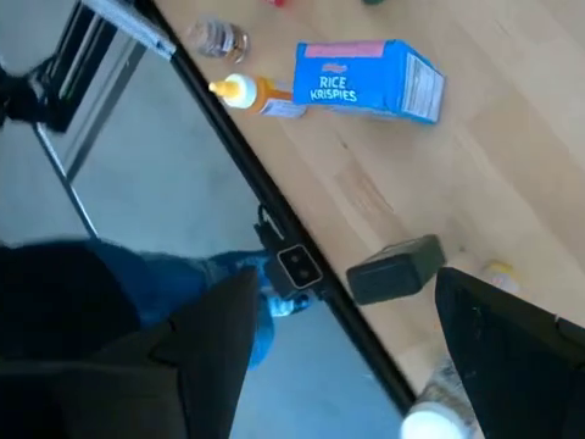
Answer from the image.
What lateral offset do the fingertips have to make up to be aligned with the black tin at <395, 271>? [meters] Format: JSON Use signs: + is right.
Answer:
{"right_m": 0.050}
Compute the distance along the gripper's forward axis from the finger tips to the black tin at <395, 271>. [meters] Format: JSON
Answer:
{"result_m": 0.166}
